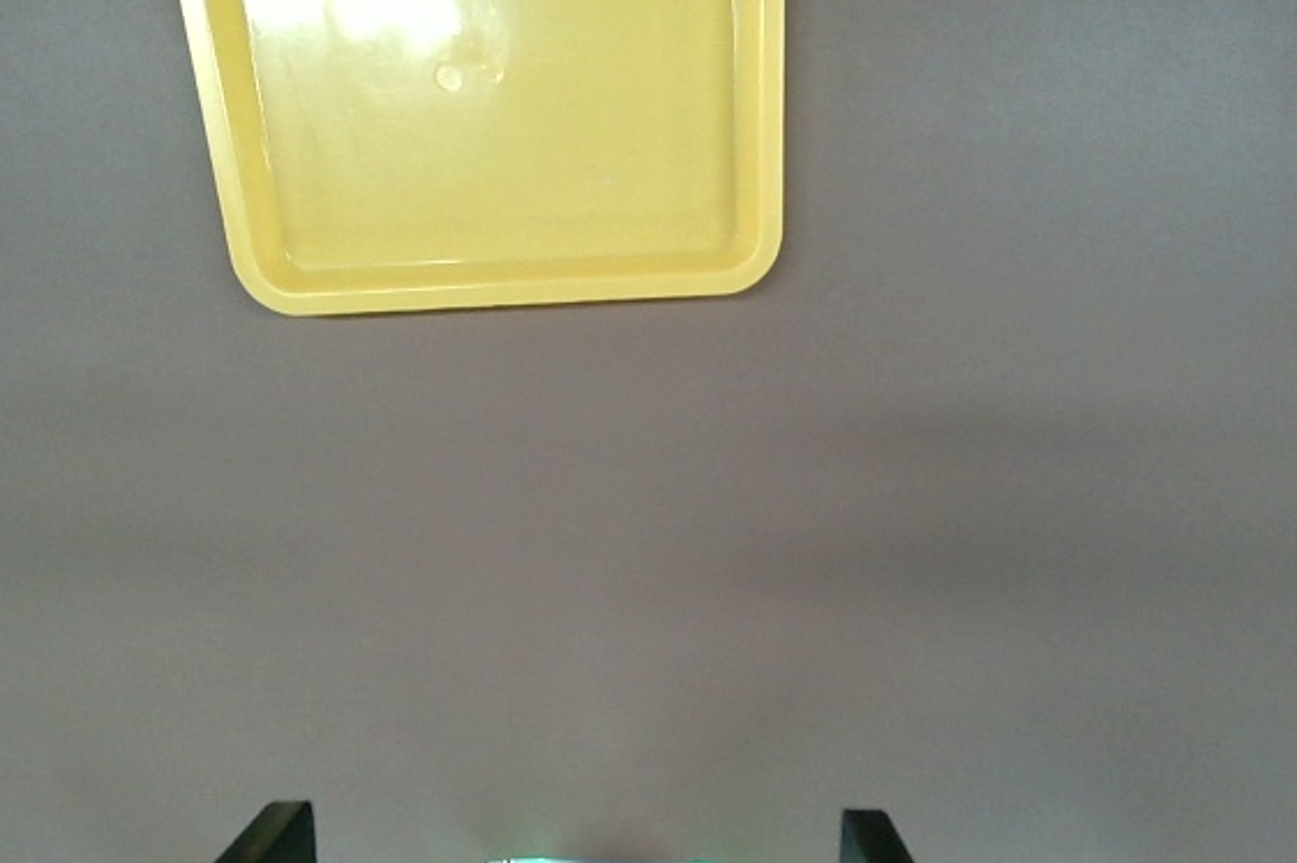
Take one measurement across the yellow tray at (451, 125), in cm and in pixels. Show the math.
Physical size ≈ 33.4 cm
Opposite edges: (206, 128), (781, 128)
Size in the image = 781 − 206 = 575 px
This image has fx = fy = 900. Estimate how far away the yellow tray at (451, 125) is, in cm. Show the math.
Depth = focal length × physical size / size in the image = 900 × 33.4 / 575 = 52.3 cm
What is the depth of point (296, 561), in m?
0.64
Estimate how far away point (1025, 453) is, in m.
0.62
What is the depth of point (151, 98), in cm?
53.0
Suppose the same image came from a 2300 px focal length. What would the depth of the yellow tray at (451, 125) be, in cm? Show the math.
Depth = focal length × physical size / size in the image = 2300 × 33.4 / 575 = 133.6 cm
